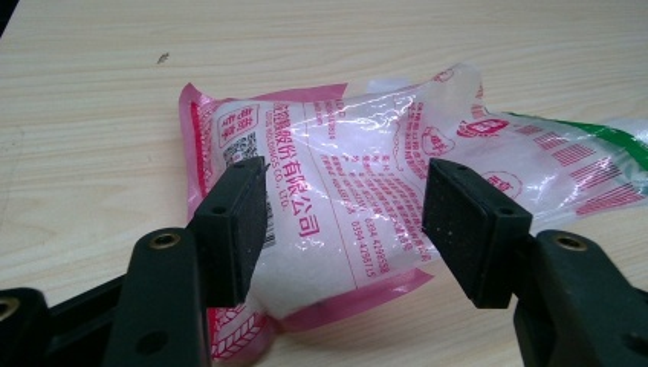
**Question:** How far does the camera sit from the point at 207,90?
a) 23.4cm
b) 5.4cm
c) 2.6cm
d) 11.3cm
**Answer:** a) 23.4cm

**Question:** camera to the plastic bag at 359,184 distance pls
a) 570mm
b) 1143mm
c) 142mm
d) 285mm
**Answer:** c) 142mm

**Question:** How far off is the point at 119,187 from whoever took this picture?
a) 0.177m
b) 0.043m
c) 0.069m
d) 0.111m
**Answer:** a) 0.177m

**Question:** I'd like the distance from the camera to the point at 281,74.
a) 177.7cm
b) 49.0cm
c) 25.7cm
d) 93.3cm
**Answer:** c) 25.7cm

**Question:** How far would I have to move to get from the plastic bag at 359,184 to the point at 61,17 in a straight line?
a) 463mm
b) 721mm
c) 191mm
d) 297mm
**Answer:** d) 297mm

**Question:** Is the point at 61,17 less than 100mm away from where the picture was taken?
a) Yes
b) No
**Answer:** b) No

